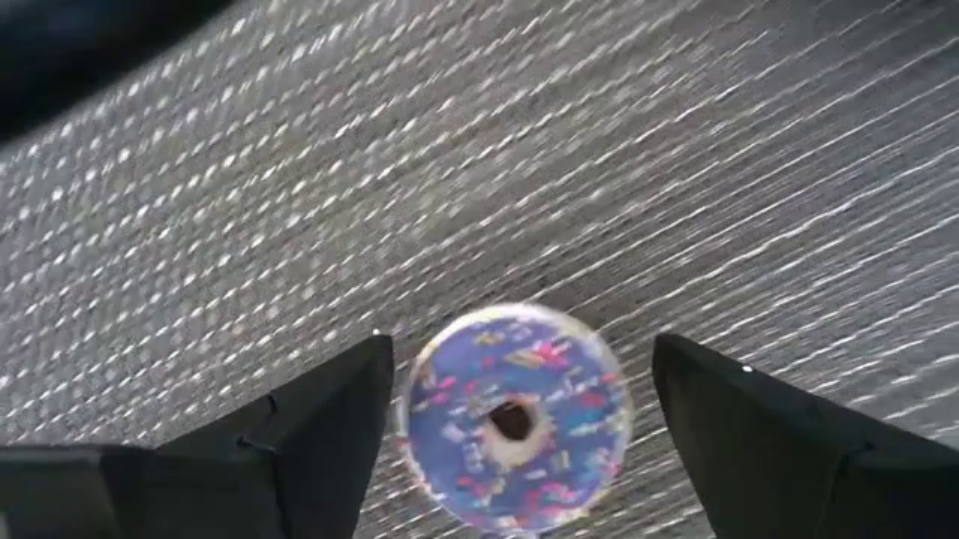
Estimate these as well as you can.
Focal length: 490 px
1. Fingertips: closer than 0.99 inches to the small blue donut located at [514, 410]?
Yes.
